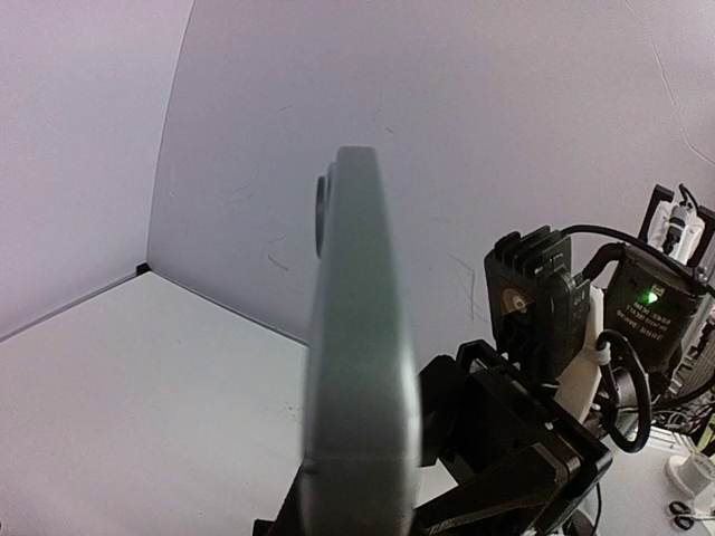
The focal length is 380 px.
- How much deeper does the surface at column 465, row 359 sit in the image than the surface at column 565, row 421 in cm? Round it. Say it as you would aloud.
- Six centimetres.
- How much deeper does the surface at column 99, row 423 sit in the image than the surface at column 636, row 327 in cm? Round it. Say it as you would aloud.
- Twenty centimetres.
- Is the surface at column 509, row 163 less than 80 centimetres out from the lens?
- Yep.
- Is it the case that the surface at column 628, row 144 is closer to the camera than the surface at column 112, row 183?
- Yep.
